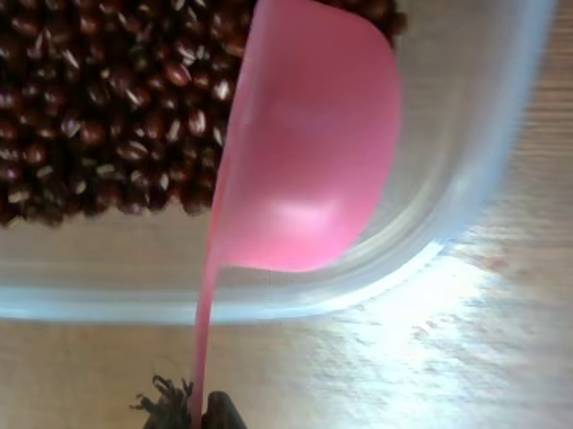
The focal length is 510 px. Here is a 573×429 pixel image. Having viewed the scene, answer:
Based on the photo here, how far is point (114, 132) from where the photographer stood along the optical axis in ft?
0.398

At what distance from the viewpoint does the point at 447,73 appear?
16.5 centimetres

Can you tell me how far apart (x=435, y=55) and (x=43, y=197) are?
0.393 feet

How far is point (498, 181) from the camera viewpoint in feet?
0.596

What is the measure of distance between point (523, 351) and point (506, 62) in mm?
114

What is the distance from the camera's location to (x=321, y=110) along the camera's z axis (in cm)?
10.8

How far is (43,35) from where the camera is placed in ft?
0.355

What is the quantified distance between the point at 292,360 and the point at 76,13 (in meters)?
0.156

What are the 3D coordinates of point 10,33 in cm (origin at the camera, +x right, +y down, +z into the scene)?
(-6.1, -4.0, 10.5)

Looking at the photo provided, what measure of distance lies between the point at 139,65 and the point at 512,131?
0.119 meters

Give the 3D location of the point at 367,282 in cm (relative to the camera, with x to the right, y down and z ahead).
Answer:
(2.9, 2.5, 19.7)

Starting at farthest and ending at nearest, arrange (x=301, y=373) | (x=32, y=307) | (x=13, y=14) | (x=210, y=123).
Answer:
(x=301, y=373) → (x=32, y=307) → (x=210, y=123) → (x=13, y=14)

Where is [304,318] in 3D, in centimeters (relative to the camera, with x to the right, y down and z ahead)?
(0.7, 4.1, 20.4)

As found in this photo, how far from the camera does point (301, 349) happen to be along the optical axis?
0.211m

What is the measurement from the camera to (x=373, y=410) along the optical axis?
0.746 ft

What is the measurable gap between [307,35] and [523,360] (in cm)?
17.0

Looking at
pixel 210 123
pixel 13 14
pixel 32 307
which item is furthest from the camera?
pixel 32 307

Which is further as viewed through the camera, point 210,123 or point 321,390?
point 321,390

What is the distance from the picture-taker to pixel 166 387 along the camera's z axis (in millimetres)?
217

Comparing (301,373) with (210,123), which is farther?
(301,373)

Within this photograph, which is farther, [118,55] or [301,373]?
[301,373]

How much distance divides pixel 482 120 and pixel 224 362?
132mm

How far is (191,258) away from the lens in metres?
0.189
